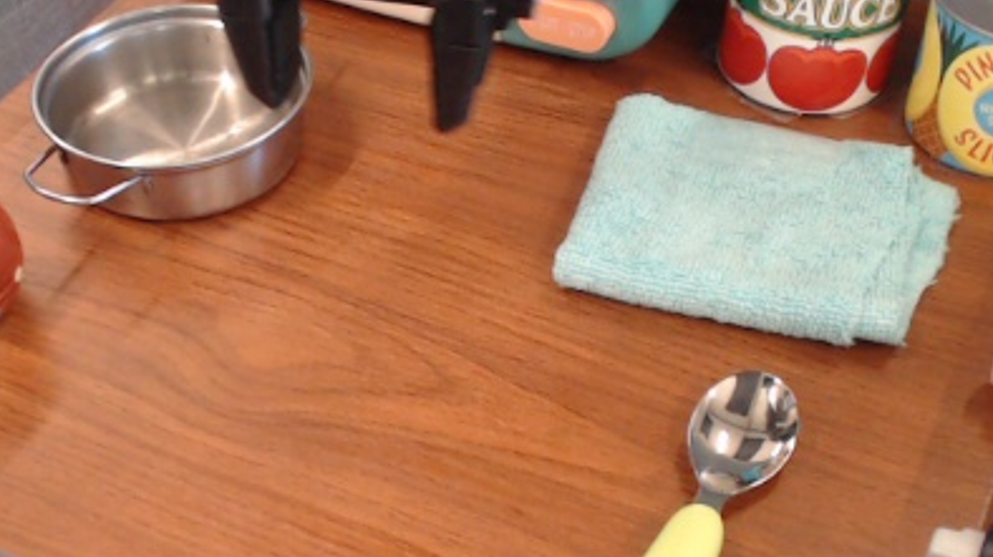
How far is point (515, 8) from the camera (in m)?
0.426
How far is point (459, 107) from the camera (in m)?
0.445
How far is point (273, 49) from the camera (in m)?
0.450
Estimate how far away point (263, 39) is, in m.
0.442
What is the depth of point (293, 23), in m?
0.465
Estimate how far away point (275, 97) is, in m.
0.460
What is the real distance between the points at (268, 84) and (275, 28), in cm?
1.7
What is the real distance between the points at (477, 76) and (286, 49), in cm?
6.5
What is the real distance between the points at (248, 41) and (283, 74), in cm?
2.2
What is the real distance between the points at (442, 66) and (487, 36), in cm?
1.7
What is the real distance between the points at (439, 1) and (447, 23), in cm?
0.7
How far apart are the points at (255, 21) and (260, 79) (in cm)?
2.2
